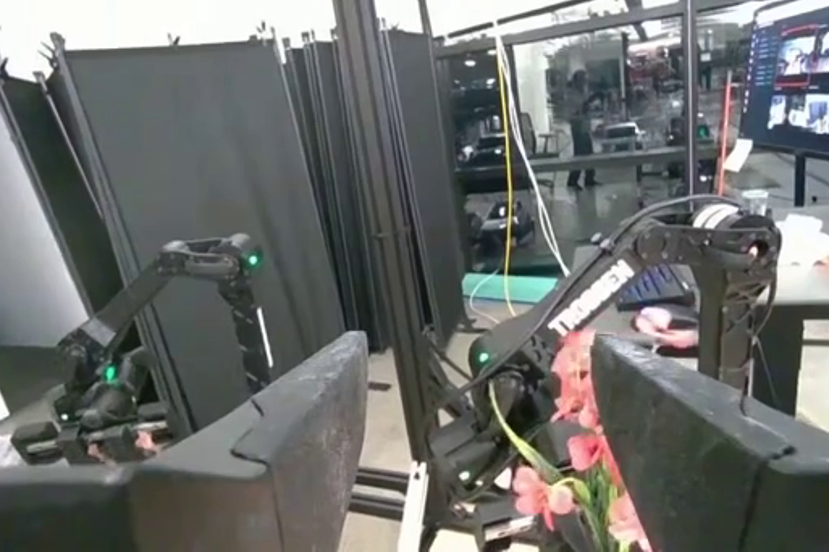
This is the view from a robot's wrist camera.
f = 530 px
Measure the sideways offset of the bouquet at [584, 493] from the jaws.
Probably 10.9 cm to the right.

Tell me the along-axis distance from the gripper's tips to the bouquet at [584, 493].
Looks like 23.9 cm.

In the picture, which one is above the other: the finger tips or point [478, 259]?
In the picture, point [478, 259] is above the finger tips.

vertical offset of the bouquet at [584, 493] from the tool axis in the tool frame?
Move the gripper 27.3 cm down.

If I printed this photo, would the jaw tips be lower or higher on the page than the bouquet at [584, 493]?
The jaw tips are higher in the photo.

